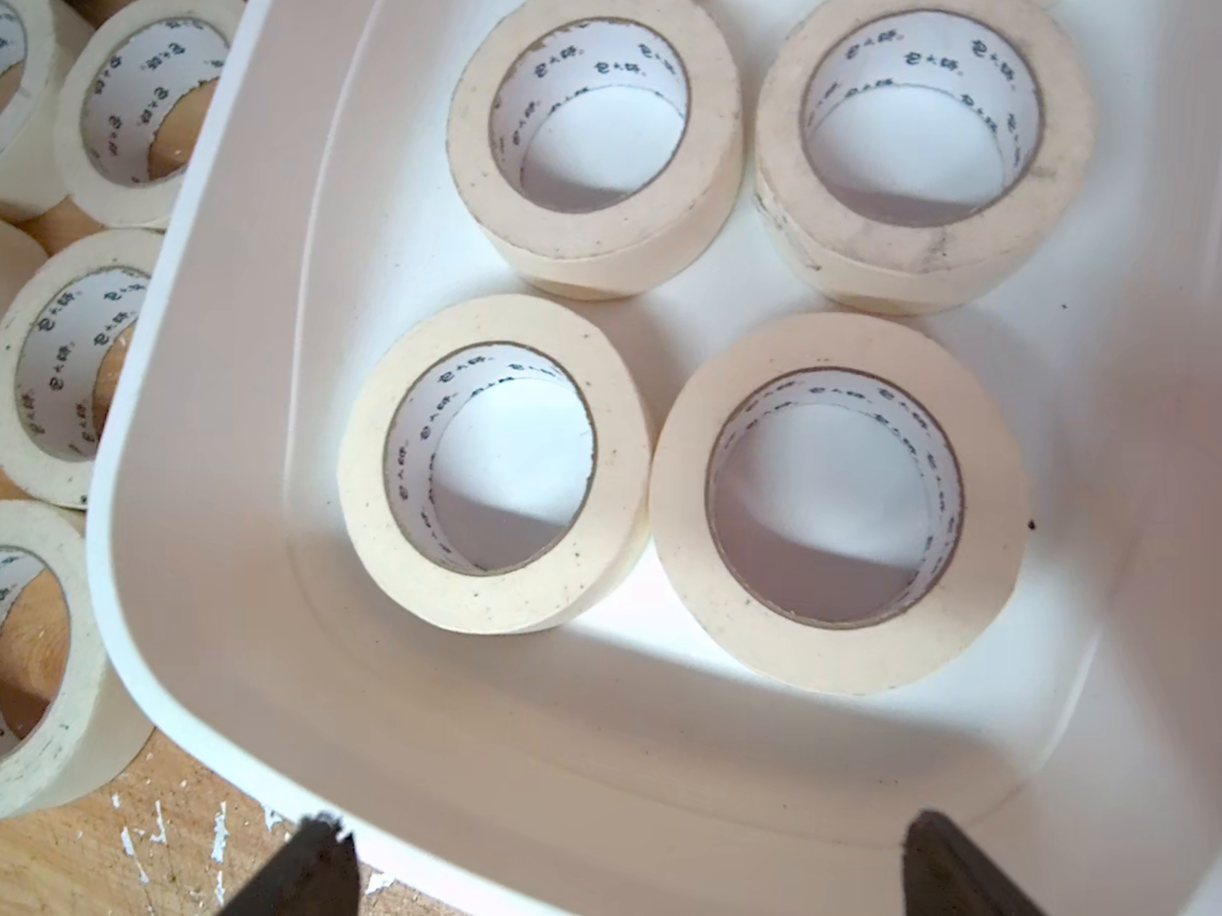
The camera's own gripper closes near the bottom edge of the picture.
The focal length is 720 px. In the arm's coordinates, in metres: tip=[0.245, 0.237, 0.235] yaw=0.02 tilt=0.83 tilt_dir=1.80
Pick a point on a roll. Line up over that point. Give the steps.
Roll: pixel (612, 31)
Where the gripper would land: (727, 784)
Error right in the picture ≈ -0.024 m
Error up in the picture ≈ 0.229 m
Picture right, in the arm's axes = (cos(yaw), sin(yaw)) = (cos(0.02), sin(0.02)) = (1.000, 0.020)
Picture up, in the arm's axes = (-sin(yaw), cos(yaw)) = (-0.020, 1.000)
Move = error right × picture right + error up × picture up = -0.024 × (1.000, 0.020) + 0.229 × (-0.020, 1.000) = (-0.029, 0.229) m
New position = tip + move = (0.245, 0.237) + (-0.029, 0.229) = (0.216, 0.466) m
Length of the move = √((-0.029)² + 0.229²) = 0.231 m
Already lined up (within 0.02 m)? 0.231 ≥ 0.02, so no
